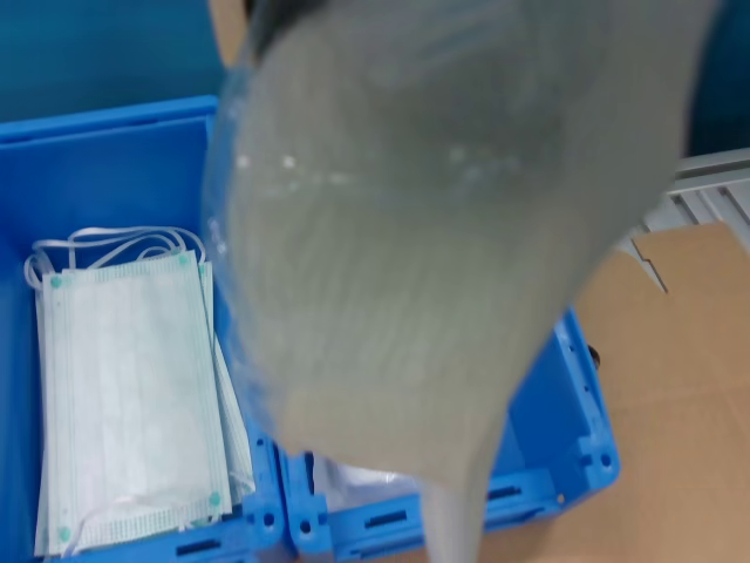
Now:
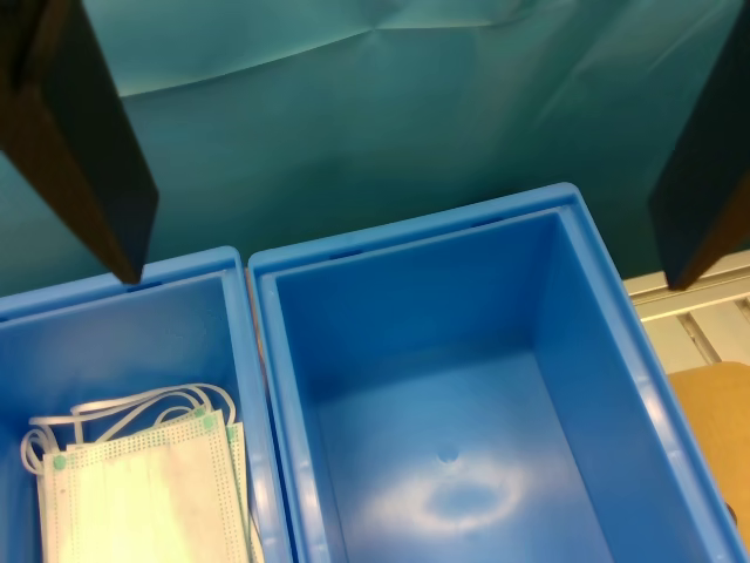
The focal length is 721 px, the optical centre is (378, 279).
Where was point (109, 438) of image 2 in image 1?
[98, 266]
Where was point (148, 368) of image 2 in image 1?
[136, 206]
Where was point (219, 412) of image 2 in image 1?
[192, 252]
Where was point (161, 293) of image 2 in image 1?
[155, 130]
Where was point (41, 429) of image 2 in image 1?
[40, 256]
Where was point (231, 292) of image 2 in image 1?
[213, 133]
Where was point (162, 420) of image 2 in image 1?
[143, 256]
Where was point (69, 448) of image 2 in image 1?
[64, 272]
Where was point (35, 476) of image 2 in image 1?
[34, 292]
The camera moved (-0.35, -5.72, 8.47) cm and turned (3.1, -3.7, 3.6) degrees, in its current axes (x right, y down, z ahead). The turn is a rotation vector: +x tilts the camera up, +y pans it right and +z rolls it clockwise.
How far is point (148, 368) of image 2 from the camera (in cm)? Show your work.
Same point in image 1: (136, 206)
Lens distortion: small
With the camera's turn undone = (136, 206) rotated by (-3.1, 3.7, -3.6) degrees = (185, 260)
Parallax in y = 260 − 368 = -108 px
Pixels from centre = 260 − 279 = -19 px
Depth = (focal length × move down − pixels from centre × move ahead) / parallax = (721 × (-5.72) − (-19) × 8.47) / (-108) = (-4124.12 − (-160.93)) / (-108) = -3963.19 / (-108) = 36.7 cm
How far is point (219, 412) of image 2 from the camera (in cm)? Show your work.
Same point in image 1: (192, 252)
Lens distortion: small
With the camera's turn undone = (192, 252) rotated by (-3.1, 3.7, -3.6) degrees = (241, 301)
Parallax in y = 301 − 412 = -111 px
Pixels from centre = 301 − 279 = 22 px
Depth = (focal length × move down − pixels from centre × move ahead) / parallax = (721 × (-5.72) − 22 × 8.47) / (-111) = (-4124.12 − 186.34) / (-111) = -4310.46 / (-111) = 38.8 cm
